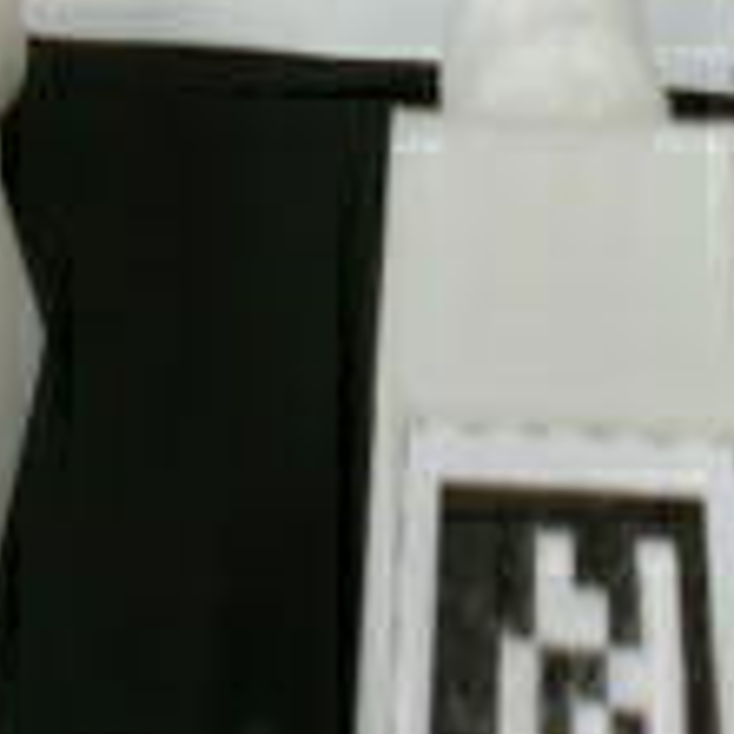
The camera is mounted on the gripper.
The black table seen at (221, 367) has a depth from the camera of 0.120m.
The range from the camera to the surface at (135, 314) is 0.124m.
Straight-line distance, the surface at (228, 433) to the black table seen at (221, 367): 0.005m.
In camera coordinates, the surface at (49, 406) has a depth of 0.120m.
